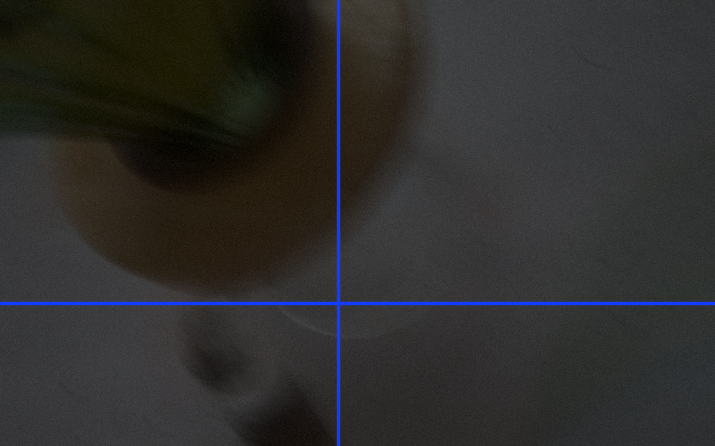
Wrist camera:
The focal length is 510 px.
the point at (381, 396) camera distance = 208 millimeters
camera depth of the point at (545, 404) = 192 millimeters
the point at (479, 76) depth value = 240 millimeters
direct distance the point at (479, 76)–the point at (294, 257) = 163 millimeters
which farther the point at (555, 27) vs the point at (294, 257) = the point at (555, 27)
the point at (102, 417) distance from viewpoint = 245 millimeters
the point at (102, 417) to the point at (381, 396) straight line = 145 millimeters
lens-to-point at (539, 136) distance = 224 millimeters
